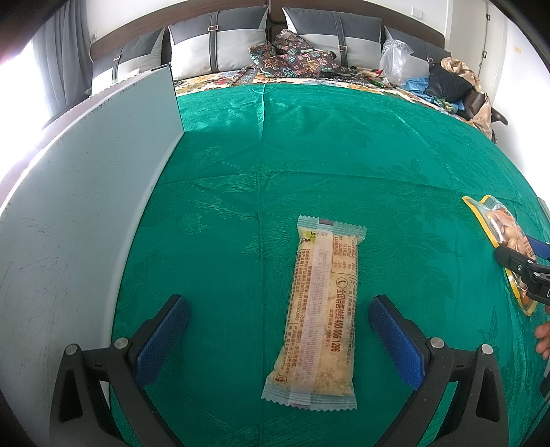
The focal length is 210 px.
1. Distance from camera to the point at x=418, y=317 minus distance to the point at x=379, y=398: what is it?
0.024m farther.
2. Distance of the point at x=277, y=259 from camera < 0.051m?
No
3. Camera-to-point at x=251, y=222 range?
It's 0.142m away.
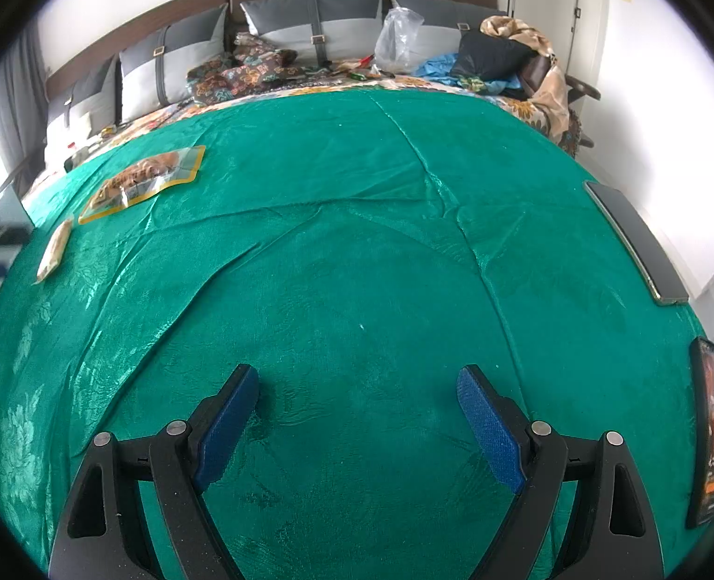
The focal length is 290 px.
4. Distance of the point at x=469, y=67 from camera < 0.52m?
No
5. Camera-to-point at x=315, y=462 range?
It's 0.093m away.
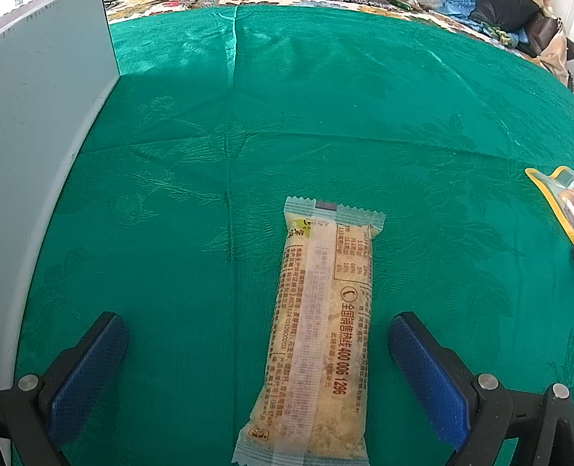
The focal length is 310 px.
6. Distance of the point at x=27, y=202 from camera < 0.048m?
No
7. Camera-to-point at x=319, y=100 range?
It's 0.199m away.
